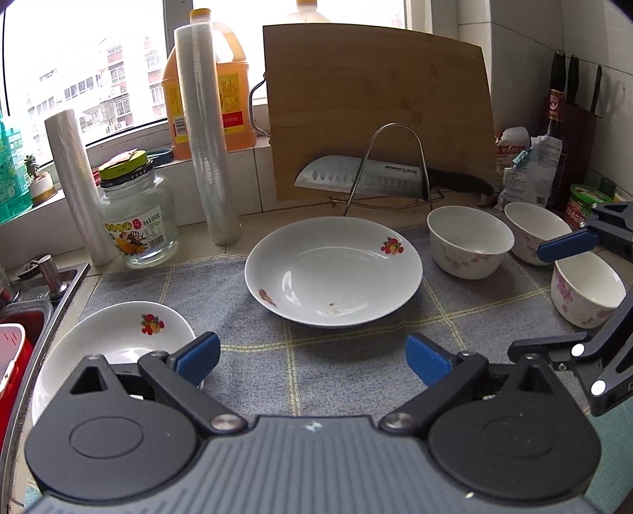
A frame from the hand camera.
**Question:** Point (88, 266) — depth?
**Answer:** around 0.37 meters

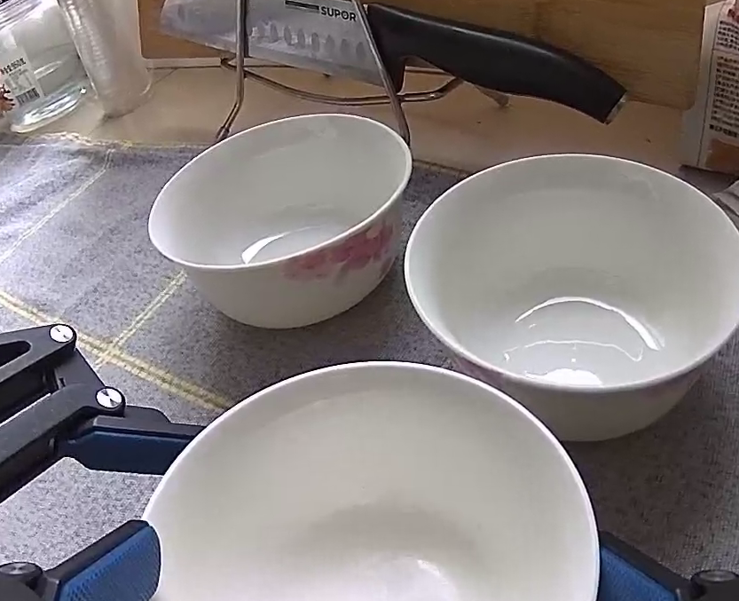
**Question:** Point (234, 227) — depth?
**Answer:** around 0.30 meters

